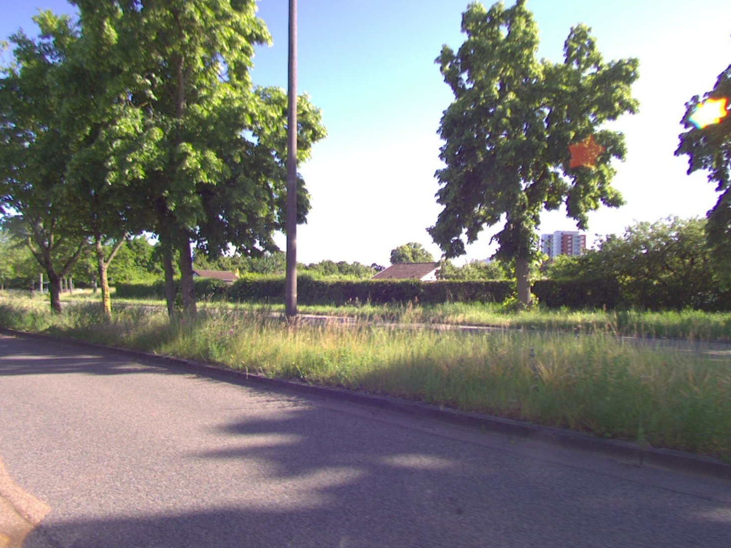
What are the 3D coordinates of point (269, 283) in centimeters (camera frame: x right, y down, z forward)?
(-848, 85, 4367)

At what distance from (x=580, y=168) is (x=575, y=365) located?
15.8m

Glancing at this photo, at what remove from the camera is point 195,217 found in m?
11.0

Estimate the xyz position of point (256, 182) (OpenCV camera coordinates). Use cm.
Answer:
(-287, -235, 1309)

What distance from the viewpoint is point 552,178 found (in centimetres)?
2223

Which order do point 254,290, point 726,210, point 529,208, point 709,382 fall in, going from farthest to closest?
point 254,290, point 529,208, point 726,210, point 709,382

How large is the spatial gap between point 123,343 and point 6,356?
2.98 metres

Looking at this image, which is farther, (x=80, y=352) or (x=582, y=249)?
(x=582, y=249)

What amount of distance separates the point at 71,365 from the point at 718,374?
10.8 meters

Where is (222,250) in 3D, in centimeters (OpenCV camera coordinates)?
(-379, -61, 1314)

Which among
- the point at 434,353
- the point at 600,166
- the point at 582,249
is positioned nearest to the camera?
the point at 434,353

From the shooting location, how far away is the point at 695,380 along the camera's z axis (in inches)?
214

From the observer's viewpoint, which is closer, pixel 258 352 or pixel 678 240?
pixel 258 352

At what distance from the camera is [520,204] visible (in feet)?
65.9

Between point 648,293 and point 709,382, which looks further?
point 648,293

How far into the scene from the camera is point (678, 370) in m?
6.09

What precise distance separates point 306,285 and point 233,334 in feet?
99.0

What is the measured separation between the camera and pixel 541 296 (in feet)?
93.1

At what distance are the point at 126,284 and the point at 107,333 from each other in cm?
5524

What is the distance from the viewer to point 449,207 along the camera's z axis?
23.6 meters

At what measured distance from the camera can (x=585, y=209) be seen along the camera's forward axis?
2021 centimetres

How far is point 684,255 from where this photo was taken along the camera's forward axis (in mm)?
25949

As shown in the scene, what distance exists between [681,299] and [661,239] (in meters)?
3.16
